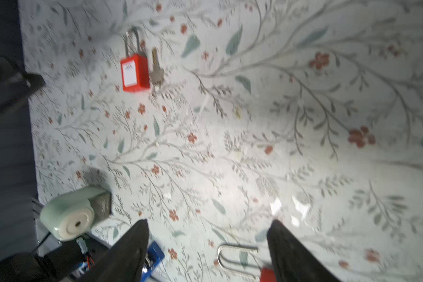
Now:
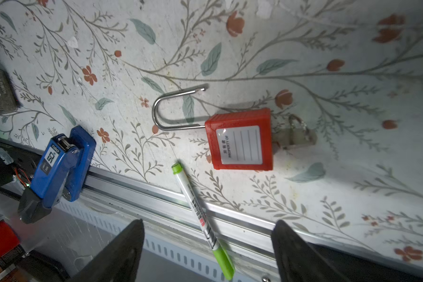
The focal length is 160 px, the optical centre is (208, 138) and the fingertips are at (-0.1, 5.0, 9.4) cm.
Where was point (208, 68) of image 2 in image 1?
[259, 240]
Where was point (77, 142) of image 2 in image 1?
[152, 255]
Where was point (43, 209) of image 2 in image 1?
out of view
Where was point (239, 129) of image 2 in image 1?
out of view
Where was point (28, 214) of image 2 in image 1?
out of view
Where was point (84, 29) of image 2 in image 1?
[178, 192]
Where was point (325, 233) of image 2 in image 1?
out of view
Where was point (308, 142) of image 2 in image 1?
out of view
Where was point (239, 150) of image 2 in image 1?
out of view
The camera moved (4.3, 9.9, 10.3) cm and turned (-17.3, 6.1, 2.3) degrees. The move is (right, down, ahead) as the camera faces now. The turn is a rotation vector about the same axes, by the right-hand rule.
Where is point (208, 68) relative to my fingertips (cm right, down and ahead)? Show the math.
In image 1: (259, 240)
Lens distortion: small, but non-square pixels can throw off triangulation
Depth: about 12.2 cm
Right of the camera: about -0.1 cm
Down from the camera: about -5.0 cm
Offset = (right, down, depth) - fingertips = (-0.1, -5.0, 12.2) - (-0.1, 5.0, 9.4) = (0.0, -10.0, 2.8) cm
If I closed now, would that point be between the fingertips? no
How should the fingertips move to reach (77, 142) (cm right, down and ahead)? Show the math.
In image 1: (152, 255)
Lens distortion: small
With the camera's turn undone = (152, 255) rotated by (17.3, -6.1, -2.3) degrees = (146, 198)
Disparity in x = 146 - 77 = 69 px
Pixels from centre = 146 - 208 = -62 px
Depth = (focal length * move right - pixels from centre * move ahead) / disparity = (160 * 4.3 - (-62) * 10.3) / 69 = (688 - (-638.6)) / 69 = 1326.6 / 69 = 19.2 cm
Right of the camera = (x - centre x) * depth / focal length = (77 - 208) * 19.2 / 160 = -15.7 cm
Down from the camera = (y - centre y) * depth / focal length = (142 - 138) * 19.2 / 160 = 0.5 cm
Offset = (right, down, depth) - fingertips = (-15.7, 0.5, 19.2) - (-0.1, 5.0, 9.4) = (-15.6, -4.5, 9.8) cm
If I closed now, would that point be between the fingertips? no
